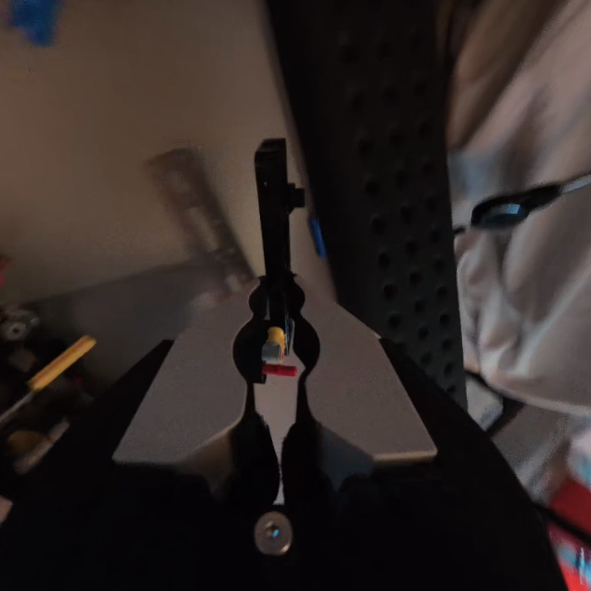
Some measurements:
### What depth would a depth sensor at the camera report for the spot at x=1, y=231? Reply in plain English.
It's 124 millimeters away.

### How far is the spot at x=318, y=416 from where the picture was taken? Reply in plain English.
72 millimeters, roughly.

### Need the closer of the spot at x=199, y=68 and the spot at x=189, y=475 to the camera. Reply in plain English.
The spot at x=189, y=475 is nearer the lens.

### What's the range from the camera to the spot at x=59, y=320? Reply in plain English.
About 139 millimeters.

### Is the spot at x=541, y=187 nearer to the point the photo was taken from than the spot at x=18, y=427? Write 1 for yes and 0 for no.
0

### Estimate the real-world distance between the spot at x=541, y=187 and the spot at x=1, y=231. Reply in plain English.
They're about 280 millimeters apart.

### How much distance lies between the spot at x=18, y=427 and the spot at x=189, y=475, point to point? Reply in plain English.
121 millimeters

